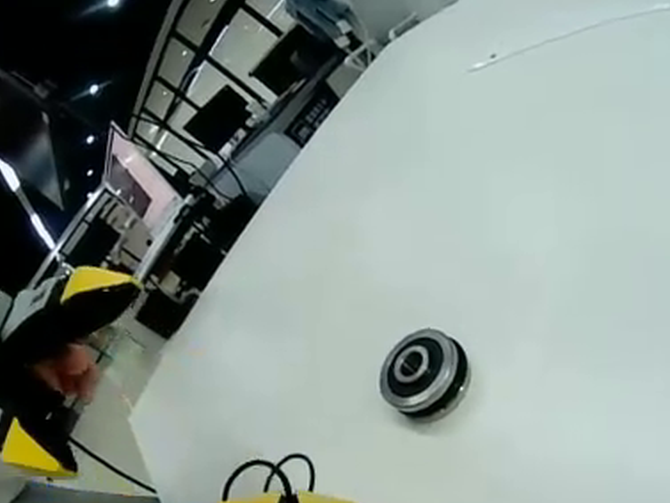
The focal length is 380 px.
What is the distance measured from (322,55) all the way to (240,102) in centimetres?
74.0

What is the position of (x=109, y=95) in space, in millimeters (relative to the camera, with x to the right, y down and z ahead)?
(-2653, -2082, 3775)

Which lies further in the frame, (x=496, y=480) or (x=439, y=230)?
(x=439, y=230)

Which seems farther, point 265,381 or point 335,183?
point 335,183

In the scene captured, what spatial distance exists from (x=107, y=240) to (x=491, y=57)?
3.711m

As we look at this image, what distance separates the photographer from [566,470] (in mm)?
99

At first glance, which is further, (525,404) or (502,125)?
(502,125)

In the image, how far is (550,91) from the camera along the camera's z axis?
26.2 cm

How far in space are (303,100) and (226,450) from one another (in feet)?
7.323

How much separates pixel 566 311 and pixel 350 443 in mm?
128

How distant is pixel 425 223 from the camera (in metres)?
0.275

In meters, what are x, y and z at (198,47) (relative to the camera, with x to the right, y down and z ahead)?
(-1.481, -2.499, 3.785)

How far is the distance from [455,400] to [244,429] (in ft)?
0.583

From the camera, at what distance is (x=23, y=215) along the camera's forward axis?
3.500 meters

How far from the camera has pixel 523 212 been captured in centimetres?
20.6

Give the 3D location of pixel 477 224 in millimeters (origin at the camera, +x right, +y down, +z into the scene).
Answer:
(91, -19, 230)

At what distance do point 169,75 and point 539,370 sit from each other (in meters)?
5.260

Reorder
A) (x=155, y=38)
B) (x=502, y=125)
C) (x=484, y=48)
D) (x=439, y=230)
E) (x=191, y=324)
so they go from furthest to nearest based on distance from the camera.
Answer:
(x=155, y=38) → (x=191, y=324) → (x=484, y=48) → (x=502, y=125) → (x=439, y=230)

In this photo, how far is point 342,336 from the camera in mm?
255

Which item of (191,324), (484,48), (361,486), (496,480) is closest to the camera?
(496,480)

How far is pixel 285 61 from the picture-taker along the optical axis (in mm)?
3158

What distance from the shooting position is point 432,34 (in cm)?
70.7

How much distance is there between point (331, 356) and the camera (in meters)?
0.248
